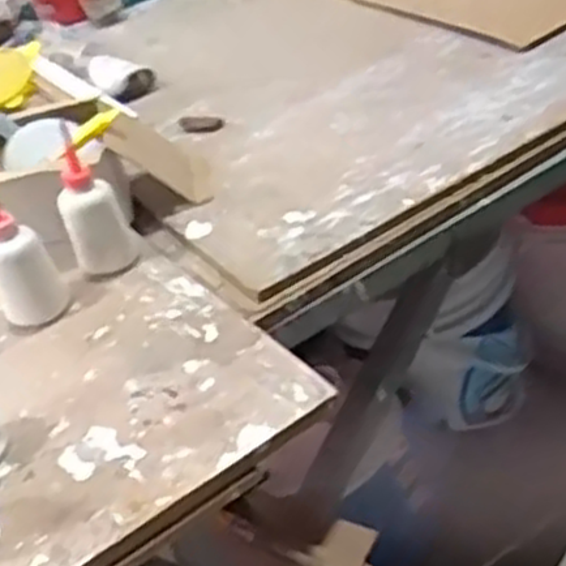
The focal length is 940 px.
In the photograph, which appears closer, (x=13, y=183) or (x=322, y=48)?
(x=13, y=183)

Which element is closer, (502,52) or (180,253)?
(180,253)

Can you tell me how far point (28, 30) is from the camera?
1.71 m

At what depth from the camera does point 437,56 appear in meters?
1.39

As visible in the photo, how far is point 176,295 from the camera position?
3.240ft

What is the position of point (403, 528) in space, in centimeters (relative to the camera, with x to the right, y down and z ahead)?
(15.6, 32.1, 120.4)

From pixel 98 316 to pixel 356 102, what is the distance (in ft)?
1.57

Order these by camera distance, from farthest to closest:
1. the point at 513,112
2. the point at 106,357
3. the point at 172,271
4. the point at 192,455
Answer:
the point at 513,112 → the point at 172,271 → the point at 106,357 → the point at 192,455

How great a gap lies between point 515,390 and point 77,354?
86.6 cm

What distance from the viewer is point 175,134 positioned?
1.30m

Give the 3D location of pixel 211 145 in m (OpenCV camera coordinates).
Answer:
(-0.088, -0.173, 1.223)

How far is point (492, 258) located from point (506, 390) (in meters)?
0.31

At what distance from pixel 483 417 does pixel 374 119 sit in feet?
1.67

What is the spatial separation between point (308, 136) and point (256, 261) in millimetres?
317

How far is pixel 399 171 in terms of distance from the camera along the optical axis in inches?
43.29

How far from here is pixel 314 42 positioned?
1549mm

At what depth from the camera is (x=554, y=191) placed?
1.32 metres

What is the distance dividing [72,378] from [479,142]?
54.8cm

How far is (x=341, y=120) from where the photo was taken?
1264 millimetres

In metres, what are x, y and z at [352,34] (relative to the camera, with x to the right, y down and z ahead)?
(0.112, -0.392, 1.512)

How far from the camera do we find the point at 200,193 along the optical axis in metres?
1.15

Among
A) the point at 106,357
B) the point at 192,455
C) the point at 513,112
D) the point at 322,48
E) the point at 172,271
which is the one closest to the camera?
the point at 192,455

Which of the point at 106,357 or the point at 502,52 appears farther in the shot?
the point at 502,52
